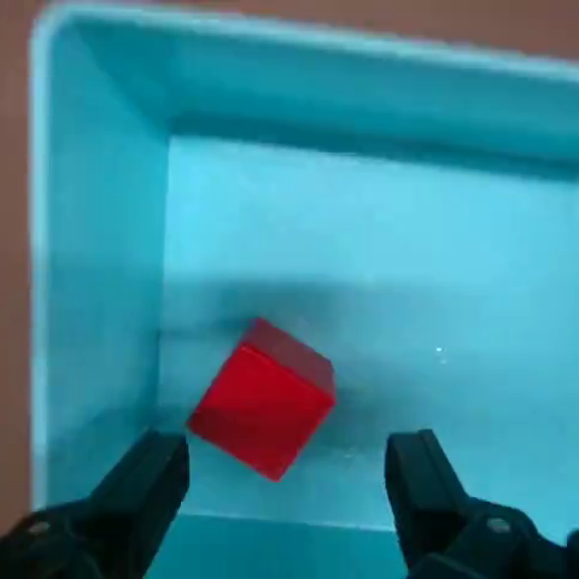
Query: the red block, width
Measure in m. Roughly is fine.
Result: 0.05 m wide.
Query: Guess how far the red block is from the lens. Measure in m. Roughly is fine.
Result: The depth is 0.20 m.
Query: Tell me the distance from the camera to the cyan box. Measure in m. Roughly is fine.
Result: Approximately 0.24 m.
